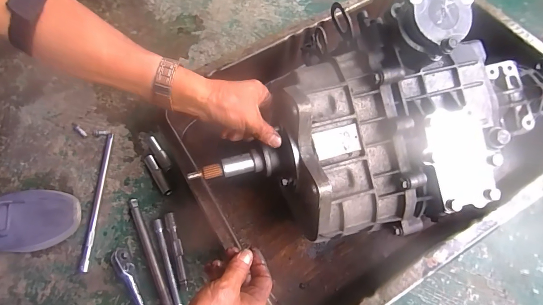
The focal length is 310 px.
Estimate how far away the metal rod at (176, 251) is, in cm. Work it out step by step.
Edges: (168, 212), (185, 289)
Real span ≈ 12.9 cm
Apparent span = √((185 − 168)² + (289 − 212)²) = 79 px
Distance = focal length × real span / apparent span = 310 × 12.9 / 79 = 50.6 cm
